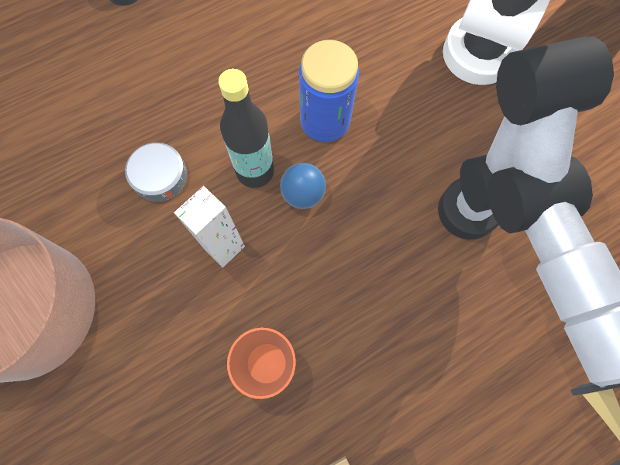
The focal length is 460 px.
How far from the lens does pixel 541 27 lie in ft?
2.619

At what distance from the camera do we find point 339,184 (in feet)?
2.331

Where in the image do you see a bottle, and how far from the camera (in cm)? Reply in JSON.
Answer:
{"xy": [245, 132], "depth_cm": 55.7}

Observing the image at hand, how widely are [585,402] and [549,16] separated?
0.637m

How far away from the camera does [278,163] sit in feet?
2.359

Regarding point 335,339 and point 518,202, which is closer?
point 518,202

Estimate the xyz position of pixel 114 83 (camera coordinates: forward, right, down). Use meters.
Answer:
(0.757, -0.323, -0.246)

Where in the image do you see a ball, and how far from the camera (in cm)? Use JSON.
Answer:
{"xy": [303, 185], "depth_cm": 64.0}

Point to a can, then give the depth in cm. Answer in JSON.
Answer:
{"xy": [156, 171], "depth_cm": 67.5}

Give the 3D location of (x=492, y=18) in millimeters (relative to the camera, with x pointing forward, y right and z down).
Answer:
(651, 259, -304)

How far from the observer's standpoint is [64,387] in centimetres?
62.1

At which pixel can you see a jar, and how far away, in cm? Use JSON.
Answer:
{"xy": [327, 89], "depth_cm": 59.4}

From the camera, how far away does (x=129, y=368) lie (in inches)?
24.77

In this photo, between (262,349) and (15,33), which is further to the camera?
(15,33)

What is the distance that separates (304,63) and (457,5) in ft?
1.268

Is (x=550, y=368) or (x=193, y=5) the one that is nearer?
(x=550, y=368)

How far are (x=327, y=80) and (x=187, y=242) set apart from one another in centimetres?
30.6

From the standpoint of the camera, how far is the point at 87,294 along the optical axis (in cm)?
63.0

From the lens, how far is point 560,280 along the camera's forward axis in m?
0.441

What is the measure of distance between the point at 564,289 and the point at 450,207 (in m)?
0.247

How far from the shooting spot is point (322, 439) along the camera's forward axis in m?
0.606
